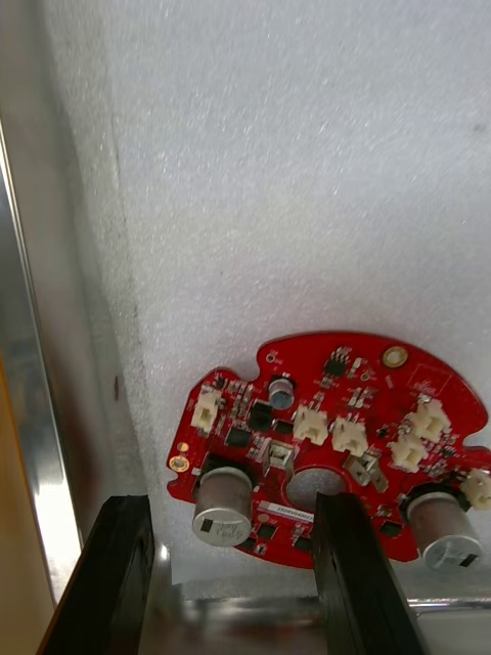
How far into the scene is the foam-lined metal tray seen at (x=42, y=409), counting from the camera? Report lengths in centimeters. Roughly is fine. 10 cm
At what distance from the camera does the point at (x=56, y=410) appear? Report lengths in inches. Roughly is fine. 4 in
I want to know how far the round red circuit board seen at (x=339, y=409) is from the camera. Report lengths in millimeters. 109 mm
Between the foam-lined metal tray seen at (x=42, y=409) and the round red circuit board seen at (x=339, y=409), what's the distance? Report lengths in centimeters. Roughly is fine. 8 cm
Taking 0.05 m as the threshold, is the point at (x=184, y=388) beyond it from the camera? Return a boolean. true
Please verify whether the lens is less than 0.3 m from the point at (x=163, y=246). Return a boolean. true
